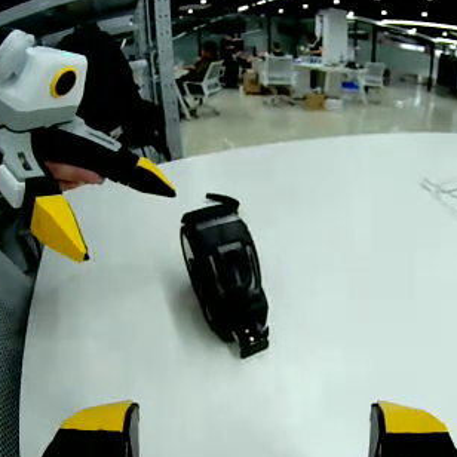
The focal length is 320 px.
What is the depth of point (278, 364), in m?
0.215
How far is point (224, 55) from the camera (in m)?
4.602
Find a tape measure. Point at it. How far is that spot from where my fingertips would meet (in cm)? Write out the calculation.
Where the fingertips would meet: pixel (264, 393), depth: about 12.5 cm
Tape measure: pixel (226, 275), depth: about 21.9 cm
Ahead = object depth - fingertip depth = 21.9 - 12.5 = 9.4 cm
Right of the fingertips: about -2.4 cm
Down from the fingertips: about -4.4 cm
Total distance = sqrt(ahead^2 + right^2 + down^2) = sqrt(9.4^2 + (-2.4)^2 + (-4.4)^2) = 10.7 cm
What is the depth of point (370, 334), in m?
0.228
